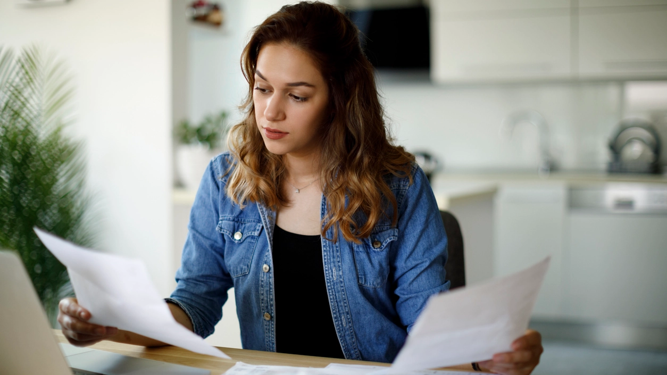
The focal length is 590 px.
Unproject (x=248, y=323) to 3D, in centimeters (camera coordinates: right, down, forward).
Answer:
(-19, 30, 131)

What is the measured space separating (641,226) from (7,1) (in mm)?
3661

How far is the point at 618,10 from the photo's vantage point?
3619 mm

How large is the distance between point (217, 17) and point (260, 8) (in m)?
0.77

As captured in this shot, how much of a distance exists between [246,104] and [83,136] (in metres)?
1.70

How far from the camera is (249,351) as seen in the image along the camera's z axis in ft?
3.42

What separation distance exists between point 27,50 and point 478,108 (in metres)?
2.94

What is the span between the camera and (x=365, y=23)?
4059mm

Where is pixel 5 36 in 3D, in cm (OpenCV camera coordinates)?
(-164, -75, 294)

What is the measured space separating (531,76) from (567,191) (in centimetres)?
79

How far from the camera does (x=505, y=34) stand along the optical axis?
380 cm

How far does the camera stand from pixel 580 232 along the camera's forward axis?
359 cm

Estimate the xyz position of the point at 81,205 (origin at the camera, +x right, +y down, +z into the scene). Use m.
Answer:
(-1.16, 0.08, 2.71)

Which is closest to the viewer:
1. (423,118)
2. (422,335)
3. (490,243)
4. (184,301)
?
(422,335)

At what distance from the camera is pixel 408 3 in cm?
440

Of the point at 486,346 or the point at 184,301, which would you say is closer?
the point at 486,346

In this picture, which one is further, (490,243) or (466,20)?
(466,20)

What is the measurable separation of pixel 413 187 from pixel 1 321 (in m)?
0.82

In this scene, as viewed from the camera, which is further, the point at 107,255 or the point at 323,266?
the point at 323,266

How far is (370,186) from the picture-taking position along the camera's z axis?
4.13 feet

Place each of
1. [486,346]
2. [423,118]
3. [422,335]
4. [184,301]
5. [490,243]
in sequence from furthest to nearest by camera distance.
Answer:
[423,118]
[490,243]
[184,301]
[486,346]
[422,335]

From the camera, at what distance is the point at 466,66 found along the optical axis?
12.8 feet

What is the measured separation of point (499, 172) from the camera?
422 cm
